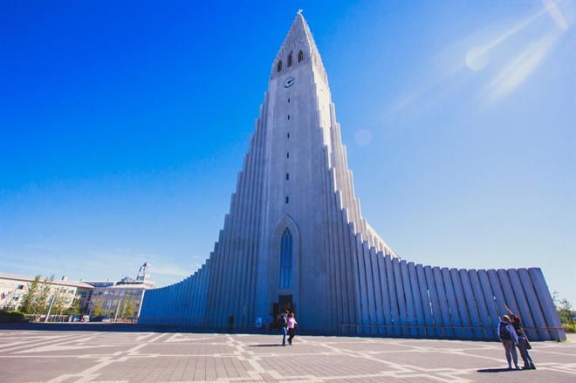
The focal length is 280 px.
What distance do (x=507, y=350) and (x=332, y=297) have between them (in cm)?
1667

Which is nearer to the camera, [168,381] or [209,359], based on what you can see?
[168,381]

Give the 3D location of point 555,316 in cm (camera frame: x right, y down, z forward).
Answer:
(1586, 740, 1667)

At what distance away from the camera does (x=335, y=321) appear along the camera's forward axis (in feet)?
76.3

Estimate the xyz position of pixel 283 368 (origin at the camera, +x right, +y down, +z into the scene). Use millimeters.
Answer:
(-120, 4431, 7031)

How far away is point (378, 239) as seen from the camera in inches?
1580

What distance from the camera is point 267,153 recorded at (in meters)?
35.4

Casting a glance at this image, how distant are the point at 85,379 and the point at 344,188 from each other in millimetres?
26992

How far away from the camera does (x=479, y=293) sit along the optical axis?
62.3 ft

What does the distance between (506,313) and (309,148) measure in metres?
22.1

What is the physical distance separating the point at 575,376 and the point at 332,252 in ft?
61.8

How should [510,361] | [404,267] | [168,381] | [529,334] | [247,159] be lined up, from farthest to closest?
[247,159], [404,267], [529,334], [510,361], [168,381]

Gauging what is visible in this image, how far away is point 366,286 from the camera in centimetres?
2303

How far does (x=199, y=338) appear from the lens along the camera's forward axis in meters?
15.8

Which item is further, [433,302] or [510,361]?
[433,302]

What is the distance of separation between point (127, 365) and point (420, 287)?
64.9 feet

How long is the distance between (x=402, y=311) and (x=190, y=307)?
2289 cm

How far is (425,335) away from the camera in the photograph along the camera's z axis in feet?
64.2

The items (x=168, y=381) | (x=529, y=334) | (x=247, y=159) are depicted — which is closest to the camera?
(x=168, y=381)

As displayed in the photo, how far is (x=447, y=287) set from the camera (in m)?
20.1

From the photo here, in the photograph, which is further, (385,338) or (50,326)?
(50,326)

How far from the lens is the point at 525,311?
1738 centimetres

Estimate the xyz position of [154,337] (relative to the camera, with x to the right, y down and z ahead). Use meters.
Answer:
(-7.29, 7.93, 15.30)
